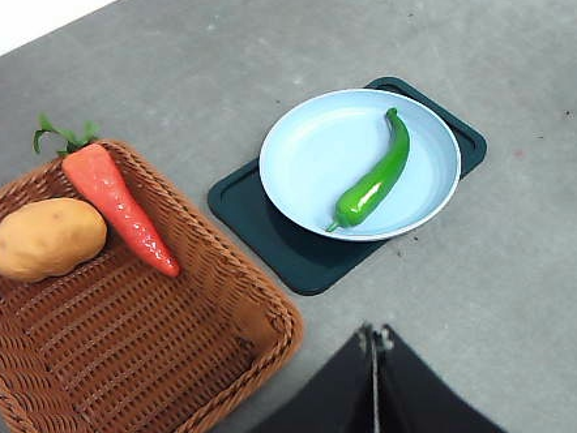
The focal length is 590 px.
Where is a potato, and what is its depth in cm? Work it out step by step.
Pixel: (45, 238)
Edges: (37, 203), (55, 273)
Apparent size = sqrt((55 - 37)^2 + (273 - 203)^2) = 72 px
Real size: about 6.1 cm
Distance = focal length * real size / apparent size = 590 * 6.1 / 72 = 50.0 cm
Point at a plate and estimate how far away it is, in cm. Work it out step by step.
Pixel: (329, 140)
Edges: (260, 164), (460, 164)
Apparent size = 460 - 260 = 200 px
Real size: about 20.2 cm
Distance = focal length * real size / apparent size = 590 * 20.2 / 200 = 59.6 cm
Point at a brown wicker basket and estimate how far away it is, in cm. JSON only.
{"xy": [114, 360], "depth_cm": 47.9}
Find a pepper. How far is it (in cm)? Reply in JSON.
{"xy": [360, 198], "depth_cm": 56.8}
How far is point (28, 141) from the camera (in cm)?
62.9
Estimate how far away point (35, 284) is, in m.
0.52
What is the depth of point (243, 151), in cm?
63.1
